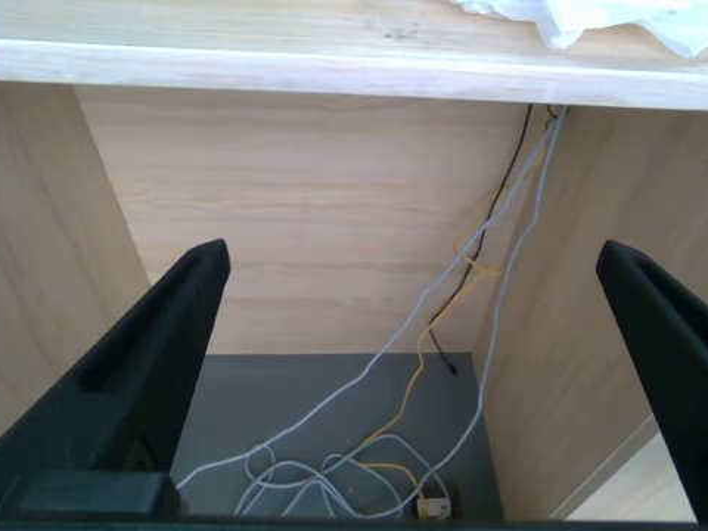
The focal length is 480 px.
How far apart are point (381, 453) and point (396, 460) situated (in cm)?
3.5

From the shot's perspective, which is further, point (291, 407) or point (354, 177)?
point (291, 407)

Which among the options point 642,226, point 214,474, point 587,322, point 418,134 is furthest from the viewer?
point 214,474

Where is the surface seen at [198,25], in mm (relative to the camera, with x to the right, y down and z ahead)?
(-69, -106, 221)

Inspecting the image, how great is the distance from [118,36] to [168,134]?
1.992ft

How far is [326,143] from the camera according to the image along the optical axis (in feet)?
2.610

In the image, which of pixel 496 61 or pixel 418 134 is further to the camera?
pixel 418 134

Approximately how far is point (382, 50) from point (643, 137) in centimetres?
46.4

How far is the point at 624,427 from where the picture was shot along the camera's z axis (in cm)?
58.5

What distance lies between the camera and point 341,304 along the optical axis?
3.541ft

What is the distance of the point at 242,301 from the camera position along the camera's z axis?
106.5 centimetres

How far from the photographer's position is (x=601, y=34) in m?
0.228

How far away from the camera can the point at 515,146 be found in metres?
0.797

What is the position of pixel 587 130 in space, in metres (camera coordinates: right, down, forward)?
(0.323, -0.186, 0.662)

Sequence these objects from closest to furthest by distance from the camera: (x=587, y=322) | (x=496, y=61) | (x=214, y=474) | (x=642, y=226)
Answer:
(x=496, y=61), (x=642, y=226), (x=587, y=322), (x=214, y=474)

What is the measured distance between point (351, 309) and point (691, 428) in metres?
1.008

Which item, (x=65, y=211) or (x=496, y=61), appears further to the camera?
(x=65, y=211)

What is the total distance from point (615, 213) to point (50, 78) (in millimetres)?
596

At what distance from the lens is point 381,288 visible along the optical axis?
104.5 cm

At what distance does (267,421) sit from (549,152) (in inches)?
31.44

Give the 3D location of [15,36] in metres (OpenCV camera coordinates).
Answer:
(-0.140, -0.095, 0.211)

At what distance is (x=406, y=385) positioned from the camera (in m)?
1.146

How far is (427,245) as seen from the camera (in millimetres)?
958
